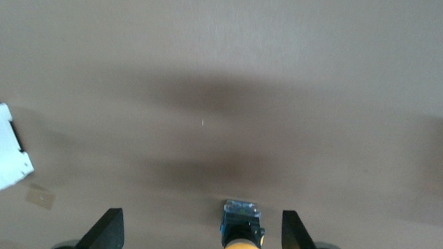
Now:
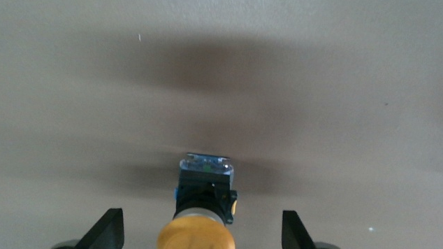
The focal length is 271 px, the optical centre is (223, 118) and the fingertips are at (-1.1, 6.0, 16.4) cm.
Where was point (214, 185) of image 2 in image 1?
[250, 224]
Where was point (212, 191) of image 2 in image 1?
[249, 228]
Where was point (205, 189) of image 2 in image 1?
[244, 226]
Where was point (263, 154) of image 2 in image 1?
[282, 202]
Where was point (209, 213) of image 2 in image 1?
[248, 241]
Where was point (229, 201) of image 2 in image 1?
[259, 235]
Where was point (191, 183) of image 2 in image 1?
[234, 222]
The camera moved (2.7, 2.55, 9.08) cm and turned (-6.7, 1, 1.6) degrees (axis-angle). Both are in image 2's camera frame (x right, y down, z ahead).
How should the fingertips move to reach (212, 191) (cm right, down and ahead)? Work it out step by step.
Same point in image 1: (249, 228)
Lens distortion: small
With the camera's turn undone = (249, 228) rotated by (6.7, -1, -1.6) degrees = (246, 192)
Shift in x = 246 - 212 = 34 px
Pixels from centre = 246 - 223 = 23 px
Depth = (focal length × move right - pixels from centre × move ahead) / shift = (271 × 2.7 - 23 × 9.08) / 34 = (731.7 - 208.84) / 34 = 522.86 / 34 = 15.4 cm
Right of the camera = (x - centre x) × depth / focal length = (212 - 223) × 15.4 / 271 = -0.6 cm
Down from the camera = (y - centre y) × depth / focal length = (191 - 118) × 15.4 / 271 = 4.1 cm
From the fingertips = (right, down, depth) - fingertips = (-0.6, 4.1, 15.4) - (-1.1, 6.0, 16.4) = (0.5, -1.9, -1.0) cm
If I closed now, would that point be between the fingertips? no
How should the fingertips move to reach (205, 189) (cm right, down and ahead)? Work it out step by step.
Same point in image 1: (244, 226)
Lens distortion: small
With the camera's turn undone = (244, 226) rotated by (6.7, -1, -1.6) degrees = (241, 190)
Shift in x = 241 - 205 = 36 px
Pixels from centre = 241 - 223 = 18 px
Depth = (focal length × move right - pixels from centre × move ahead) / shift = (271 × 2.7 - 18 × 9.08) / 36 = (731.7 - 163.44) / 36 = 568.26 / 36 = 15.8 cm
Right of the camera = (x - centre x) × depth / focal length = (205 - 223) × 15.8 / 271 = -1.0 cm
Down from the camera = (y - centre y) × depth / focal length = (189 - 118) × 15.8 / 271 = 4.1 cm
From the fingertips = (right, down, depth) - fingertips = (-1.0, 4.1, 15.8) - (-1.1, 6.0, 16.4) = (0.1, -1.9, -0.6) cm
If I closed now, would that point be between the fingertips? no
